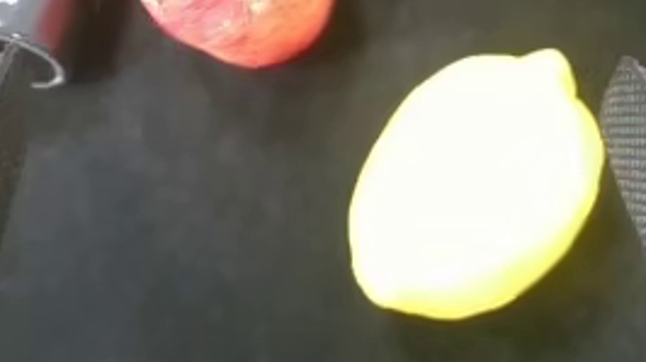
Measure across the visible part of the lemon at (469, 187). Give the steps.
Real size: about 6.5 cm
Edge pixels: (420, 83), (520, 294)
Apparent size = sqrt((520 - 420)^2 + (294 - 83)^2) = 233 px
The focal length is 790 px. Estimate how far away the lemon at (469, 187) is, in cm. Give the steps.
Distance from the camera = focal length * real size / apparent size = 790 * 6.5 / 233 = 22.0 cm
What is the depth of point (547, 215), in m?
0.208
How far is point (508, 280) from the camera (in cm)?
21.4
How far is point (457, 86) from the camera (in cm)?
22.4
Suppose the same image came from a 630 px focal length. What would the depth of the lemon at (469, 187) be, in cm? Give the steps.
Distance from the camera = focal length * real size / apparent size = 630 * 6.5 / 233 = 17.6 cm
